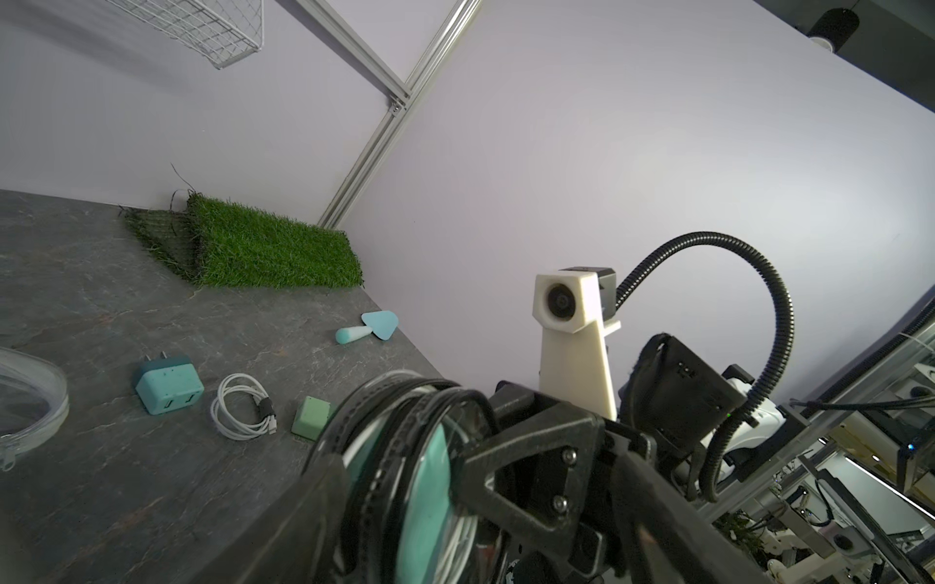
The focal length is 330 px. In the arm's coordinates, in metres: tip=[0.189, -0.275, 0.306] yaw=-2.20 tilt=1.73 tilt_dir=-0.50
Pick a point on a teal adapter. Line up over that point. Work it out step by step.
Teal adapter: at (167, 384)
Spot straight below the gripper: (431, 519)
Offset right in the image ≈ -0.176 m
Offset up in the image ≈ 0.210 m
Image right, in the arm's axes = (cos(yaw), sin(yaw)) = (cos(-2.20), sin(-2.20)) = (-0.589, -0.808)
Image up, in the arm's axes = (-sin(yaw), cos(yaw)) = (0.808, -0.589)
Move = offset right * image right + offset up * image up = -0.176 * (-0.589, -0.808) + 0.210 * (0.808, -0.589) = (0.273, 0.019) m
Goal = tip + move = (0.189, -0.275) + (0.273, 0.019) = (0.462, -0.256) m
Length of the move = sqrt(0.273^2 + 0.019^2) = 0.274 m
Lined up already (within 0.02 m)? 0.274 >= 0.02, so no
